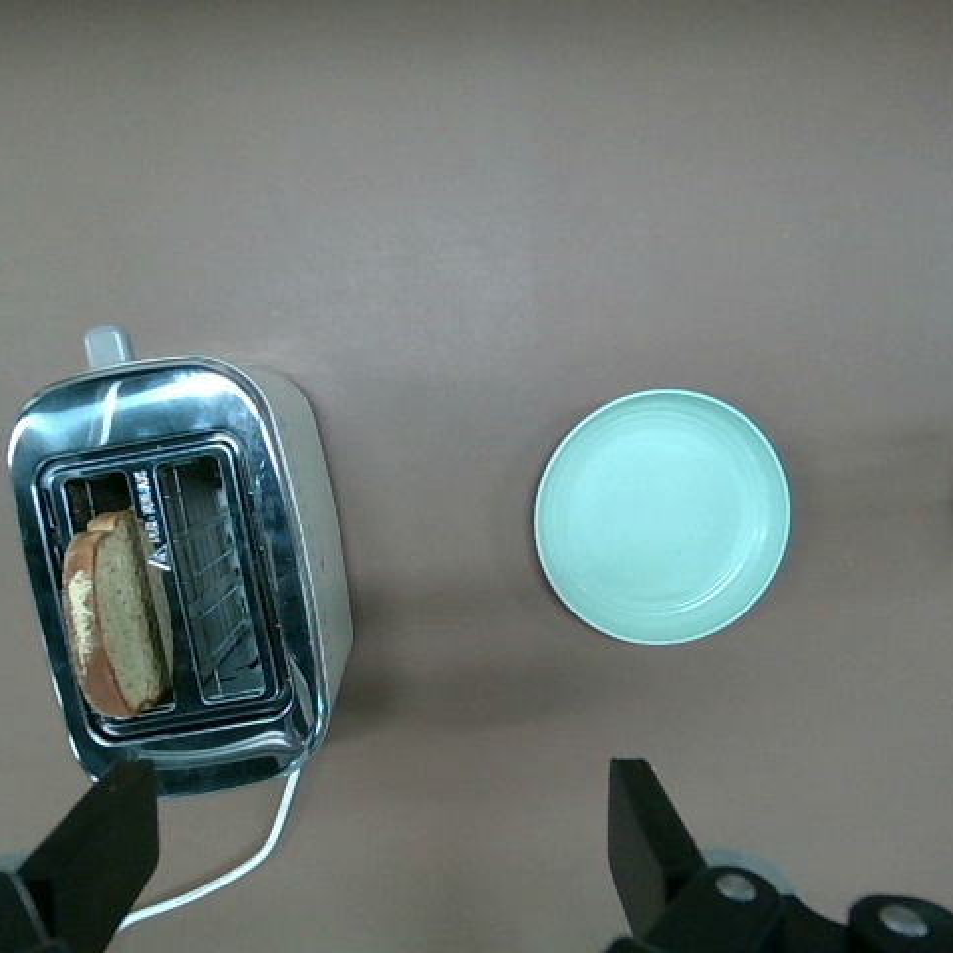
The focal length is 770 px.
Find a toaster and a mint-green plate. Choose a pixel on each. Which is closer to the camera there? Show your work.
Toaster: pixel (203, 445), depth ≈ 41.8 cm
Mint-green plate: pixel (662, 495), depth ≈ 60.6 cm
Compare the depths: 41.8 < 60.6
Closer: toaster
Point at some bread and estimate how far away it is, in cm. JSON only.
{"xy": [116, 636], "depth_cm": 39.6}
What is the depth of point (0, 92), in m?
0.574
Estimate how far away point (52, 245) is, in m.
0.586
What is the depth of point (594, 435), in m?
0.596
